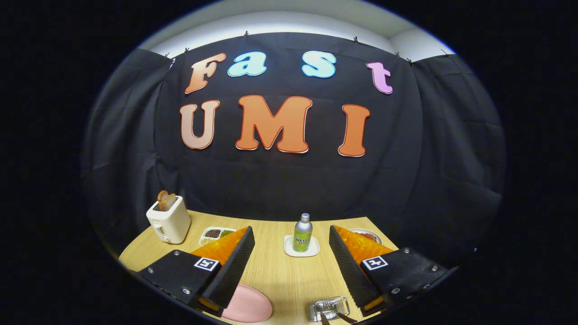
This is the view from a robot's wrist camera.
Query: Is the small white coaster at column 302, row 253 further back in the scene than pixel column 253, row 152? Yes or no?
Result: no
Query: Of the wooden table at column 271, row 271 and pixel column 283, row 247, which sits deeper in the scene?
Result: pixel column 283, row 247
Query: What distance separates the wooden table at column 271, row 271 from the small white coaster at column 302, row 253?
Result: about 15 centimeters
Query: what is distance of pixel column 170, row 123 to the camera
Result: about 66 centimeters
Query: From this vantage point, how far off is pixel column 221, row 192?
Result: about 79 centimeters
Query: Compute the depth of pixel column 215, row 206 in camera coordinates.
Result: about 82 centimeters
